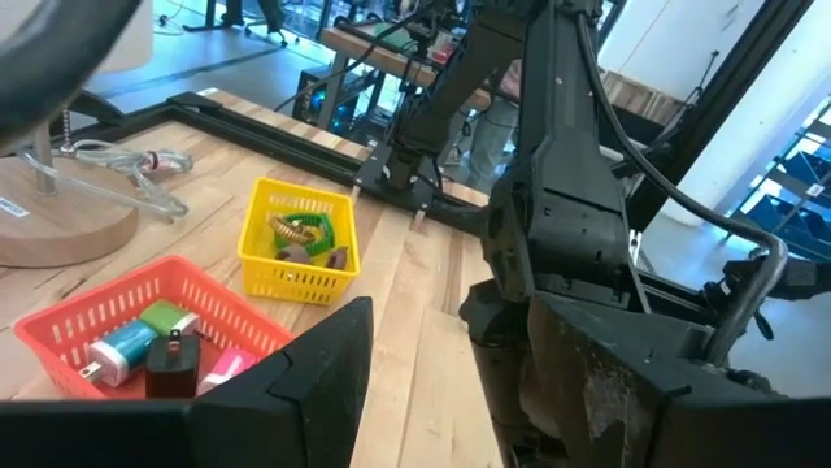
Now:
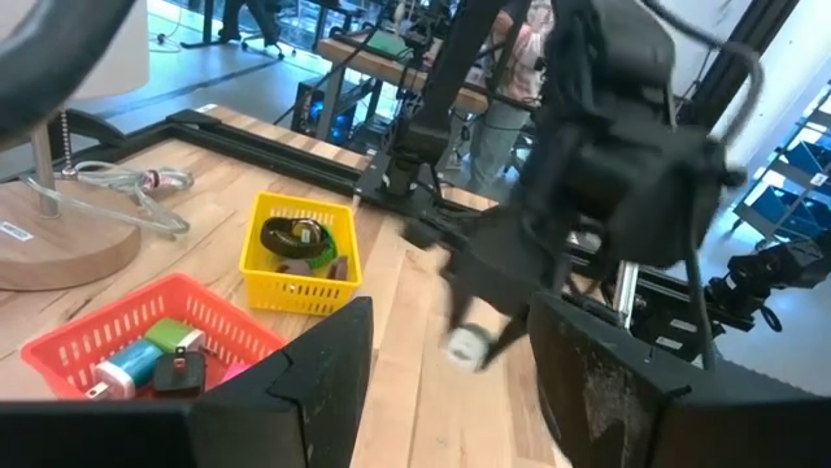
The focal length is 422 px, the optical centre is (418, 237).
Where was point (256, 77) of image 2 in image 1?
[258, 63]
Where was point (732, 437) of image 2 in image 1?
on the gripper
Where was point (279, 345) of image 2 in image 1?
[277, 334]
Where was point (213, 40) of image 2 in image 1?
[216, 25]
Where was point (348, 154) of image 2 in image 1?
[349, 144]
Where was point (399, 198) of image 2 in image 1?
[399, 190]
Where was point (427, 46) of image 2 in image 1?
[432, 39]
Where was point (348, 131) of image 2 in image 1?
[349, 122]
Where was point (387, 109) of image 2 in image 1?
[389, 102]
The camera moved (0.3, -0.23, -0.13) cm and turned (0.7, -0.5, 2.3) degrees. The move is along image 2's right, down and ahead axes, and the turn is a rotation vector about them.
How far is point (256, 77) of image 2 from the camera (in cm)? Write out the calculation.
Match in image 1: (258, 63)
Lens distortion: small
Corrected for the turn = (258, 63) rotated by (-0.7, 0.5, -2.3) degrees = (256, 76)
Parallax in y = 76 - 77 = -1 px, too small to triangulate
Estimated depth ≈ 365.6 cm
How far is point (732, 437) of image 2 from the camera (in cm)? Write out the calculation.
Match in image 1: it moves with the camera, so can't triangulate
Estimated depth ≈ 4.7 cm
